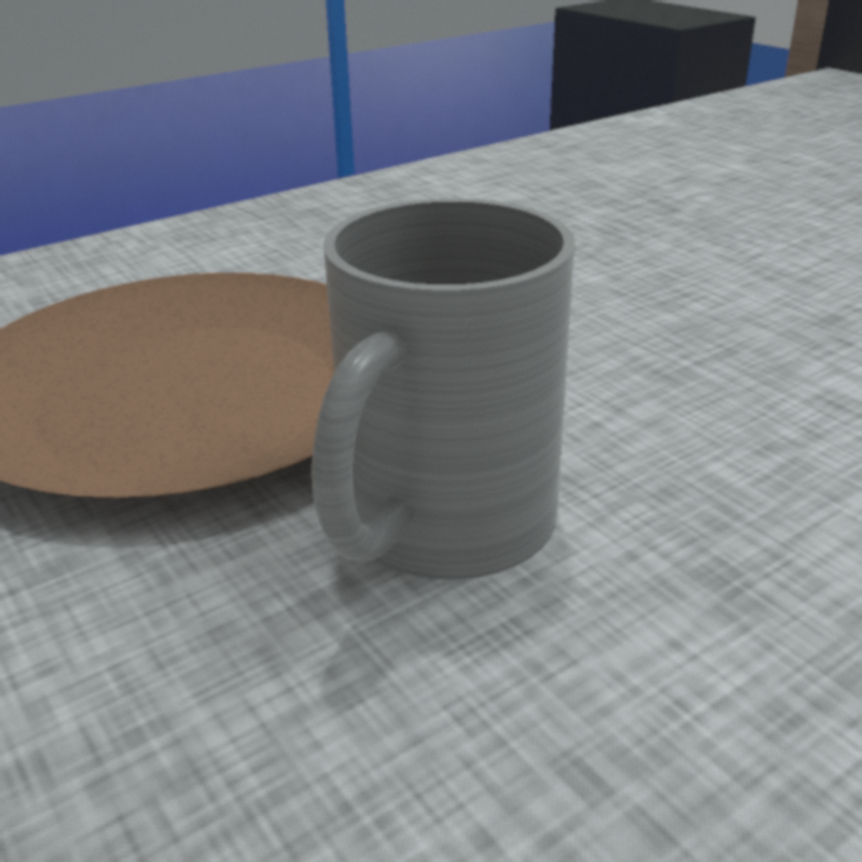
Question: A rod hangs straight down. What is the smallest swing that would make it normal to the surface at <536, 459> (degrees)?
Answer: ~90 degrees

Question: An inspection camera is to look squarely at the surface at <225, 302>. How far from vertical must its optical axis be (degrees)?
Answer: ~23 degrees

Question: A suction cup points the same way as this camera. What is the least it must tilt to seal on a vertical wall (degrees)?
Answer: ~32 degrees

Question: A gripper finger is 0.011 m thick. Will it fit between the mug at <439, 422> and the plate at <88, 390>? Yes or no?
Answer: No

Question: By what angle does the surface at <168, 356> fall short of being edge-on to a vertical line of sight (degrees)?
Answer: ~90 degrees

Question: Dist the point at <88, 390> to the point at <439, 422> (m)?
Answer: ~0.188 m

